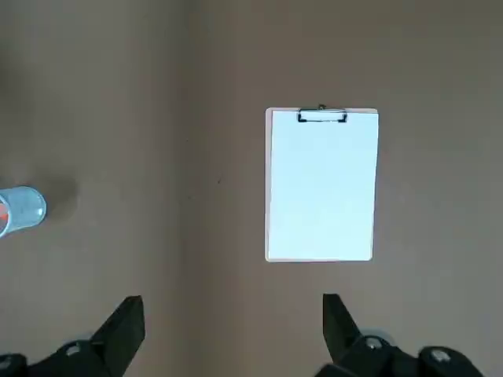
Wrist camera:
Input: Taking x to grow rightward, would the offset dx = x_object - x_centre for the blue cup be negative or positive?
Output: negative
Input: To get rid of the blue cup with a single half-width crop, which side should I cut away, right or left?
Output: left
